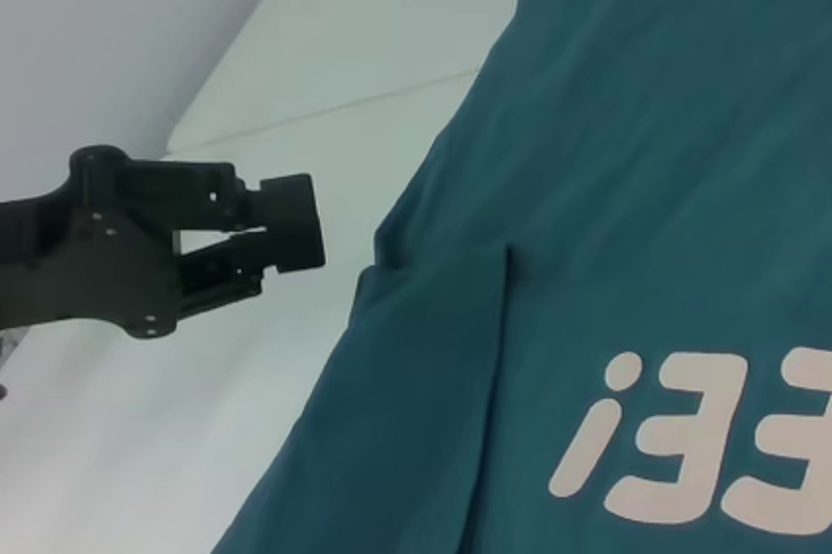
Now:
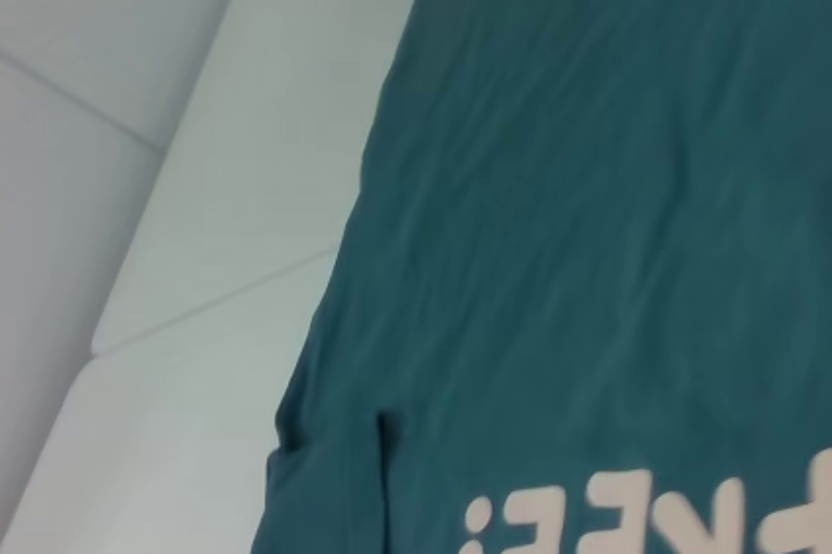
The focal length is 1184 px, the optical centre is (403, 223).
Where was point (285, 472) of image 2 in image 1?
[379, 291]
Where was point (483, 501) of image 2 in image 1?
[632, 358]
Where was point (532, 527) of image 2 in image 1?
[696, 396]
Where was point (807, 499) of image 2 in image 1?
out of view
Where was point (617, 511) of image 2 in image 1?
[821, 396]
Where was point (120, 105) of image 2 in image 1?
out of view
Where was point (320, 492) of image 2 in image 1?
[419, 318]
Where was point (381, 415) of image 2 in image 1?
[509, 248]
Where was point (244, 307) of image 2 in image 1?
[352, 120]
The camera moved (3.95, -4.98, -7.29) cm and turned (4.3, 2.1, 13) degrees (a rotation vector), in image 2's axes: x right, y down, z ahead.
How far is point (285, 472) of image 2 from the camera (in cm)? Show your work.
Same point in image 1: (379, 291)
Lens distortion: small
With the camera's turn undone = (379, 291) rotated by (-4.3, -2.1, -13) degrees = (362, 389)
Shift in y = 389 - 472 = -83 px
Pixels from centre = 389 - 223 = 166 px
Depth = (focal length · move down - pixels from centre · move ahead) / shift = (1184 · (-4.98) - 166 · (-7.29)) / (-83) = (-5896.32 - (-1210.14)) / (-83) = -4686.18 / (-83) = 56.5 cm
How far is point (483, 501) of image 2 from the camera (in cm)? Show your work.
Same point in image 1: (632, 358)
Lens distortion: small
With the camera's turn undone = (632, 358) rotated by (-4.3, -2.1, -13) degrees = (624, 396)
Shift in x = 624 - 483 = 141 px
Pixels from centre = 624 - 403 = 221 px
Depth = (focal length · move right - pixels from centre · move ahead) / shift = (1184 · 3.95 - 221 · (-7.29)) / 141 = (4676.8 - (-1611.09)) / 141 = 6287.89 / 141 = 44.6 cm
